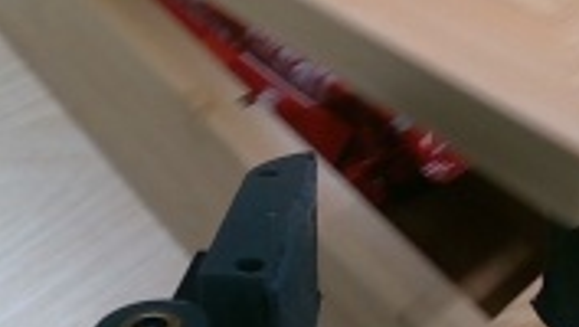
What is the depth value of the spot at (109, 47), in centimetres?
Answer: Depth: 17.7 cm.
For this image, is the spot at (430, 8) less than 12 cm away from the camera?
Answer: Yes.
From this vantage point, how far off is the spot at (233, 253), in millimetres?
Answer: The spot at (233, 253) sits about 80 mm away.
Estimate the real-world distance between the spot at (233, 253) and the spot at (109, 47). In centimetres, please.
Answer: It comes to 11.1 cm.
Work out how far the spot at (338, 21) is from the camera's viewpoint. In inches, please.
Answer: About 3.6 in.
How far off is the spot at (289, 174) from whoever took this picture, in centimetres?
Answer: Approximately 9.9 cm.
